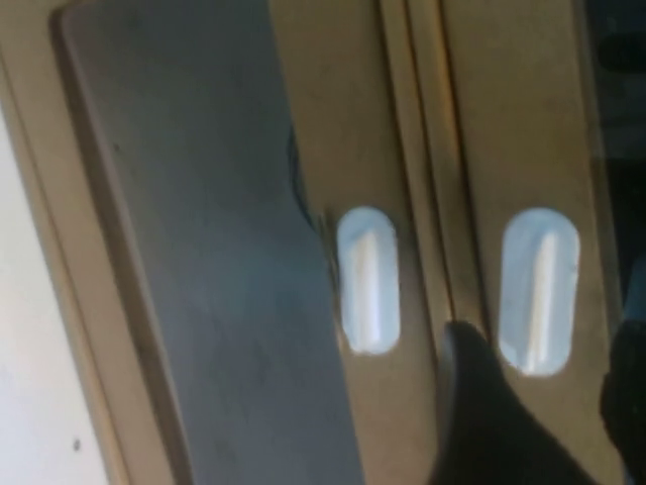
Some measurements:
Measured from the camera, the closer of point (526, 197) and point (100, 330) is point (526, 197).
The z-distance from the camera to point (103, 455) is 23.5 cm.
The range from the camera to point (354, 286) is 14.2 cm.
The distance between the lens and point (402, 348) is 14.6 cm.
